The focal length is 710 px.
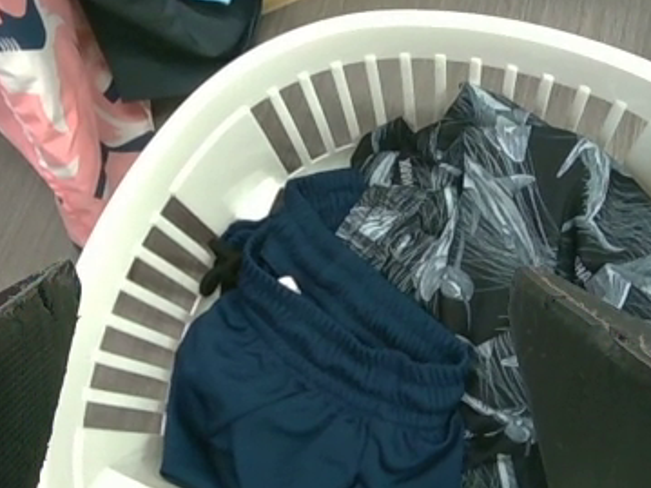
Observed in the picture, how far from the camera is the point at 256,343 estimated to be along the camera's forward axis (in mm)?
465

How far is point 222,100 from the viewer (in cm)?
42.9

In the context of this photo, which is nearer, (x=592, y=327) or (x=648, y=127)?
(x=592, y=327)

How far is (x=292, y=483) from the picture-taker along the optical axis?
0.428 m

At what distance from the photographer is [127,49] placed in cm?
55.0

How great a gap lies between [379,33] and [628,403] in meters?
0.358

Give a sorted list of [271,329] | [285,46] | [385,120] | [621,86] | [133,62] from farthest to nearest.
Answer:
[133,62] → [385,120] → [271,329] → [285,46] → [621,86]

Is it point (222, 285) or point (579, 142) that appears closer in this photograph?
point (579, 142)

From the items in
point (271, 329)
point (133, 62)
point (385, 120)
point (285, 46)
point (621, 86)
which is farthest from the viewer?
point (133, 62)

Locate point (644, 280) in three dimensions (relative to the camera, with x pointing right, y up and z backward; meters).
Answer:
(0.168, -0.019, -0.378)

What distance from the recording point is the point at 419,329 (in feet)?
1.455

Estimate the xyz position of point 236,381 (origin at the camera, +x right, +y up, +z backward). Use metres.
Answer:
(-0.055, -0.085, -0.450)

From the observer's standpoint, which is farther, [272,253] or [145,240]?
[272,253]

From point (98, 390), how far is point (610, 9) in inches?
19.20

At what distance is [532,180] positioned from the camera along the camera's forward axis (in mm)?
421

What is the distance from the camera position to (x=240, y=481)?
43.3cm

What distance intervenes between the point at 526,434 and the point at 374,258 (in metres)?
0.140

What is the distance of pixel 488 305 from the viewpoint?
432 mm

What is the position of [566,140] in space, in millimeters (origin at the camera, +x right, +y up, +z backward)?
(145, 63, -427)

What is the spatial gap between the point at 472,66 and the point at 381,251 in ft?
0.430

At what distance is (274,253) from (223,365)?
0.258 ft

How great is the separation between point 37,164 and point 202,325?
0.149 metres

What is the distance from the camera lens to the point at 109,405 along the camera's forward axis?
1.417 ft
